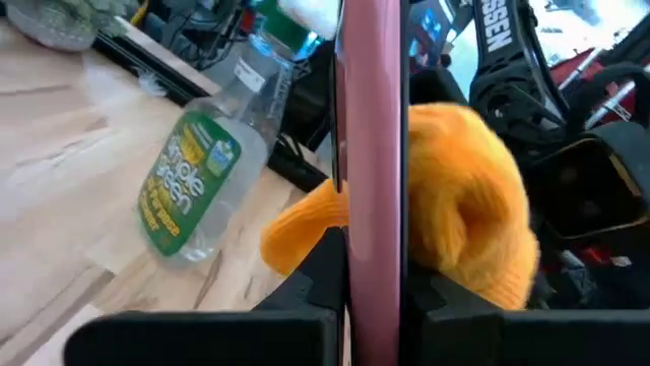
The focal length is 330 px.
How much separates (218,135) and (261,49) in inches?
2.81

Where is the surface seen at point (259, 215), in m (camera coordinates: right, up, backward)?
(-0.094, -0.039, -0.453)

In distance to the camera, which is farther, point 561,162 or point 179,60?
point 179,60

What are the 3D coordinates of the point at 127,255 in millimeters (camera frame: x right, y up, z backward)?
(-178, -61, -289)

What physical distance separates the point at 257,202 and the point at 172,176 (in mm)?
194

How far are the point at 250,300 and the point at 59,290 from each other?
158 millimetres

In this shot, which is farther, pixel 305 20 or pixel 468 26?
pixel 468 26

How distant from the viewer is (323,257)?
82 mm

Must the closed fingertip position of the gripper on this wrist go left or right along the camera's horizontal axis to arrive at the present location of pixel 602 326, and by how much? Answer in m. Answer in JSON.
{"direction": "right", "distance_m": 0.021}

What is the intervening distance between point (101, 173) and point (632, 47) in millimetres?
638

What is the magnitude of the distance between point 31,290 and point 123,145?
0.207 meters

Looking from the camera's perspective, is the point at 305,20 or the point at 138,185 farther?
the point at 138,185

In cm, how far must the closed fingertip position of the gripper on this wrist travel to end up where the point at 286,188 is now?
45.0

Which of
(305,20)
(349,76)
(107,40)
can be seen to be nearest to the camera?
(349,76)

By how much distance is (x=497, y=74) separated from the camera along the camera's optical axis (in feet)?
0.877

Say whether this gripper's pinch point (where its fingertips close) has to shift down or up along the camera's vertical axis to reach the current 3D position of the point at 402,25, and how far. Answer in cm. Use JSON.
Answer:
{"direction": "up", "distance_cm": 4.9}

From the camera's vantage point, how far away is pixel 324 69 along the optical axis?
1.702 ft

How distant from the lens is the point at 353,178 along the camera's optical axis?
0.065 metres

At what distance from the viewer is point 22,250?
24.2 cm

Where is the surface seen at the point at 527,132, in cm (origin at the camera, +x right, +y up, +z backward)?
(14.0, 3.8, -22.8)

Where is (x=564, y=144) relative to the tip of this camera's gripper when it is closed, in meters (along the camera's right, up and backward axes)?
(0.111, 0.041, -0.057)

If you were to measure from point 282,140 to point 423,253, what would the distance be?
20.48 inches

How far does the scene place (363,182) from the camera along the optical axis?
6.4cm

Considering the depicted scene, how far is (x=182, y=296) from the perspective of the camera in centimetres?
29.2

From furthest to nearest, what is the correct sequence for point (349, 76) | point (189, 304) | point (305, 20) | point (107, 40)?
1. point (107, 40)
2. point (189, 304)
3. point (305, 20)
4. point (349, 76)

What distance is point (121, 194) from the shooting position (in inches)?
13.18

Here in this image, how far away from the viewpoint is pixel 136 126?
43.2cm
